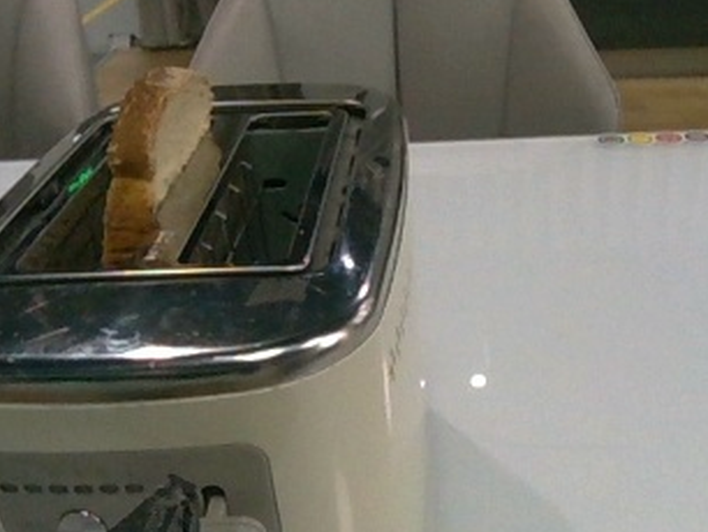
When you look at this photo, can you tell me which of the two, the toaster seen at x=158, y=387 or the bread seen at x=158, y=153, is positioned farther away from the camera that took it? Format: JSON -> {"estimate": "bread"}
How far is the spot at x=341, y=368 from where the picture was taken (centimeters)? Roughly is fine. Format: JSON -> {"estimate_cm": 27}
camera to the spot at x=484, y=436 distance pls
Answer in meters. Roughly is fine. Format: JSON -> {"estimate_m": 0.51}
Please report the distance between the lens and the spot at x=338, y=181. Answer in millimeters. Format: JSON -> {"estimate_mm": 355}
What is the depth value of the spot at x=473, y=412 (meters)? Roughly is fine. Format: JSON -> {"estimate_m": 0.53}
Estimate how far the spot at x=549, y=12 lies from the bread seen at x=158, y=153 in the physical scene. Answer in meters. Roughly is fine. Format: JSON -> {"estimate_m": 0.76}
